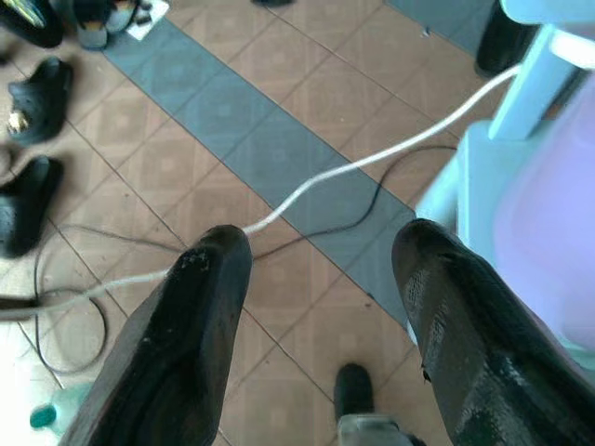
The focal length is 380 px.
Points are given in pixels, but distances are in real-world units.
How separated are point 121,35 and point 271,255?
754mm

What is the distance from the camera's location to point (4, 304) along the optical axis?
0.820 meters

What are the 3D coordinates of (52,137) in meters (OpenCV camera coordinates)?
(-0.644, -0.224, 0.967)

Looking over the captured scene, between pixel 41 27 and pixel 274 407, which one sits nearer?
pixel 274 407

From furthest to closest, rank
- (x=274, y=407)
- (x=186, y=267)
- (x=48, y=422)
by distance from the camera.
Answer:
(x=274, y=407) > (x=48, y=422) > (x=186, y=267)

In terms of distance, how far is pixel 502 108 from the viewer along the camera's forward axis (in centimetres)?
42.1

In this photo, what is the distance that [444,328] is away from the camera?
7.2 centimetres

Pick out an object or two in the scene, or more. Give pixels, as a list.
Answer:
- white cable (371,158)

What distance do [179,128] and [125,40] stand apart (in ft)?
1.084

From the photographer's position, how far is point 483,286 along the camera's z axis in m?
0.065

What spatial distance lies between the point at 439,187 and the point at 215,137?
0.532 metres

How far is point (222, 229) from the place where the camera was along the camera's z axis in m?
0.093

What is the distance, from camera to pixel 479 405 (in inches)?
2.41

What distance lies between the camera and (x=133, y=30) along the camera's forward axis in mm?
1015

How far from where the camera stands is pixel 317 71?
2.953 ft

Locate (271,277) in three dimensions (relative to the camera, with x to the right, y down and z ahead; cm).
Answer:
(-6.0, 11.2, 79.0)

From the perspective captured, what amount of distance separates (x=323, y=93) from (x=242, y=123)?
0.206 meters

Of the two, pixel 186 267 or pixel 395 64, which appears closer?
pixel 186 267
